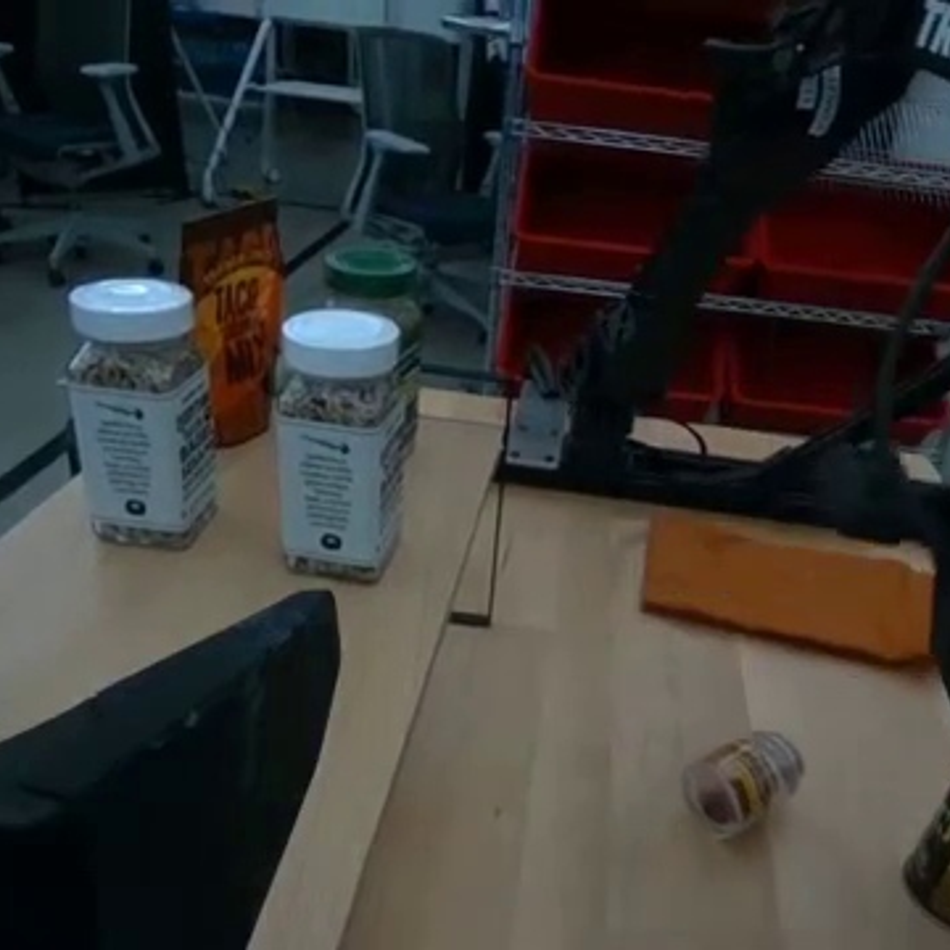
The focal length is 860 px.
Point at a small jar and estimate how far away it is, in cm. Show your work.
Location: (135, 378)
Opposite edges: (129, 281), (150, 544)
Apparent span = sqrt((150 - 129)**2 + (544 - 281)**2) = 264 px
Actual span ~ 10.9 cm
Depth = focal length * actual span / apparent span = 860 * 10.9 / 264 = 35.5 cm
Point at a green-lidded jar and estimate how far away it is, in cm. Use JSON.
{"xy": [370, 273], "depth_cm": 39.6}
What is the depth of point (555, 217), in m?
2.036
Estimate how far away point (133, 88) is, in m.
3.278
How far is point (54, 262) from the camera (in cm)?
336.3
